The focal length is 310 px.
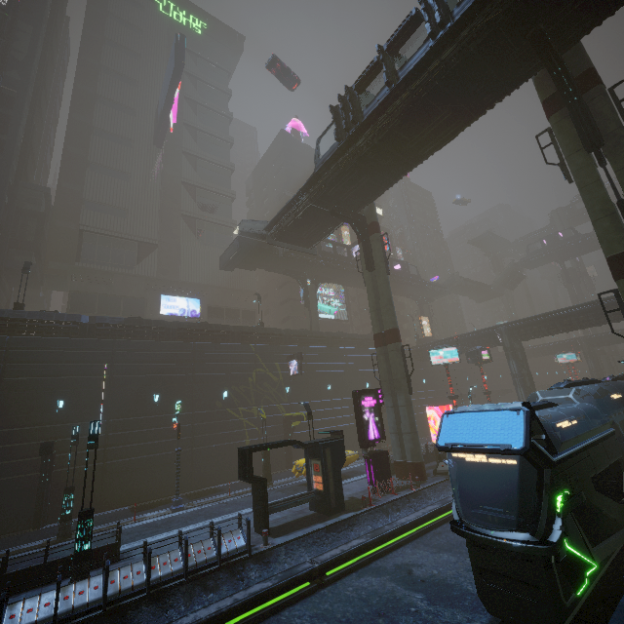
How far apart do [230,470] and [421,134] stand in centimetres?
2887

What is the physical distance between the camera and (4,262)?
35969 millimetres

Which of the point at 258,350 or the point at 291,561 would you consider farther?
the point at 258,350

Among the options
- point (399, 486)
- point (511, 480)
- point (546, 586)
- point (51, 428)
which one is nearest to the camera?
point (546, 586)

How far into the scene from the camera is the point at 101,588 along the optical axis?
32.7ft

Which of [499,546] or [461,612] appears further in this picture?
[461,612]

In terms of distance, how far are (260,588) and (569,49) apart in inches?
1031

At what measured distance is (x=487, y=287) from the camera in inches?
2753

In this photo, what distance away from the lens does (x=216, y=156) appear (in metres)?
55.6

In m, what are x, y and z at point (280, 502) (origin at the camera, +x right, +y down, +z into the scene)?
(-1.59, 9.55, 15.62)

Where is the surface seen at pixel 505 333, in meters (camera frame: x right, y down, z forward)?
(22.41, 2.54, 36.12)

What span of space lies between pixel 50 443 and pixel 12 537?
18.2ft

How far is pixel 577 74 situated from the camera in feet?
49.5

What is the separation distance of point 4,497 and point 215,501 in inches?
488

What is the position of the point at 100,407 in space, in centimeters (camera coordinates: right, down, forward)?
(-1520, 685, 2247)

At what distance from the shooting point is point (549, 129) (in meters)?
16.1

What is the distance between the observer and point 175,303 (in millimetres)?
42781

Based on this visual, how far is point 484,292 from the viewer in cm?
7050

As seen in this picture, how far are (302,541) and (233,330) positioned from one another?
69.6 ft

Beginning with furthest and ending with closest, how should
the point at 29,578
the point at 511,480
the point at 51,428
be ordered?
the point at 51,428, the point at 29,578, the point at 511,480

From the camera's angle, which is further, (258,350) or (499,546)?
(258,350)

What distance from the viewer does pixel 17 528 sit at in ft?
61.5

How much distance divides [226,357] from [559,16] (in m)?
29.7
